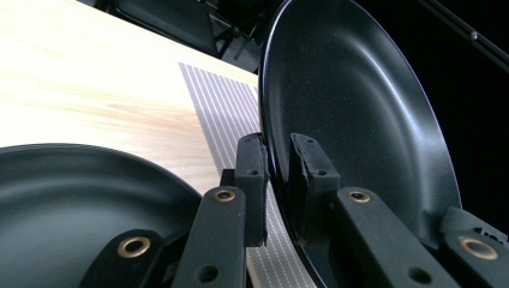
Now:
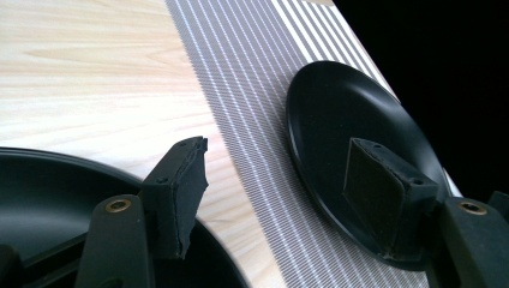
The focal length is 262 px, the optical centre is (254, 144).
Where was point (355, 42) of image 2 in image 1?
hidden
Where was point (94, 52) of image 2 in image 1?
[144, 109]
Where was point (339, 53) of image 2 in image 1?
hidden
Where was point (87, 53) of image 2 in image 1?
[140, 109]
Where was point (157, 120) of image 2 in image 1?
[180, 157]
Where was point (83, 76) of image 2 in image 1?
[138, 123]
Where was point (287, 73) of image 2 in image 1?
hidden
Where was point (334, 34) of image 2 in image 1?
hidden
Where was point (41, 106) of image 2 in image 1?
[116, 137]
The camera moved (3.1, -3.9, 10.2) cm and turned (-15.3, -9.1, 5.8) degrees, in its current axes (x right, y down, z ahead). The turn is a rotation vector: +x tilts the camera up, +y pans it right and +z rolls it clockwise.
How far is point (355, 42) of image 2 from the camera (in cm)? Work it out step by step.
Match in image 1: hidden, so can't triangulate
Depth by eye ≈ 41.0 cm
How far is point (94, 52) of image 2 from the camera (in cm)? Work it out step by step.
Match in image 1: (144, 109)
Lens distortion: small
Corrected for the turn = (144, 109) rotated by (15.3, 9.1, -5.8) degrees = (178, 47)
Disparity in x = 178 − 94 = 84 px
Pixels from centre = 178 − 254 = -76 px
Depth = (focal length × move right − pixels from centre × move ahead) / disparity = (262 × 3.1 − (-76) × 10.2) / 84 = (812.2 − (-775.2)) / 84 = 1587.4 / 84 = 18.9 cm
